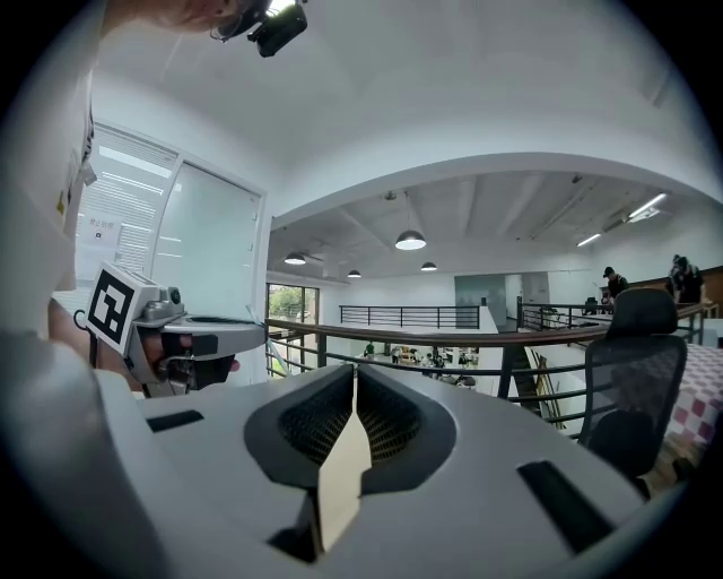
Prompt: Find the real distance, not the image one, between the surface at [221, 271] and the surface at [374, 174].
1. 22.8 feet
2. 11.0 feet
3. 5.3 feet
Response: 3

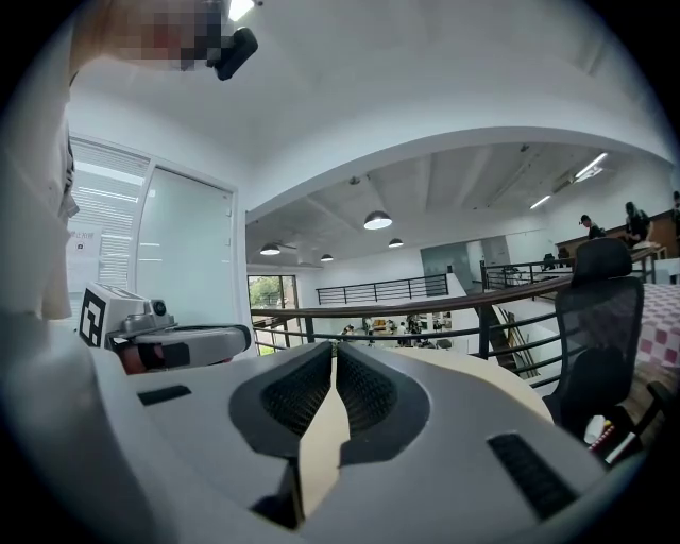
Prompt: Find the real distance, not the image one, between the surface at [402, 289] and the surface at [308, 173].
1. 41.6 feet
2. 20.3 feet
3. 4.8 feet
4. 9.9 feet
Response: 2

